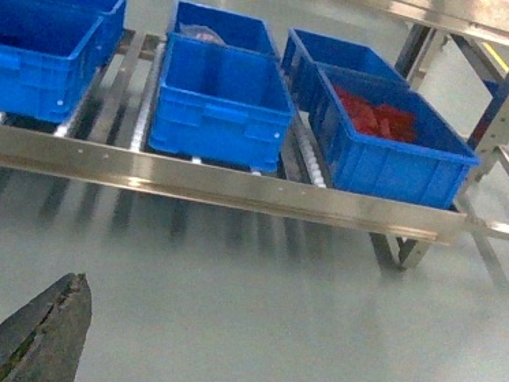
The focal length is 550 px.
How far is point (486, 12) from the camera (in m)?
1.081
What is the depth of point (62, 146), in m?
1.224
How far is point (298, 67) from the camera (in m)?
1.868
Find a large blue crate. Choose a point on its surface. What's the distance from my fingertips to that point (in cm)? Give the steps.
Where the fingertips would meet: pixel (313, 289), depth ≈ 10.1 cm
Large blue crate: pixel (223, 108), depth ≈ 123.5 cm
Ahead = object depth - fingertip depth = 123.5 - 10.1 = 113.4 cm
Right of the fingertips ≈ -10.4 cm
Down from the fingertips ≈ -15.3 cm
Total distance = √(ahead² + right² + down²) = √(113.4² + (-10.4)² + (-15.3)²) = 114.9 cm
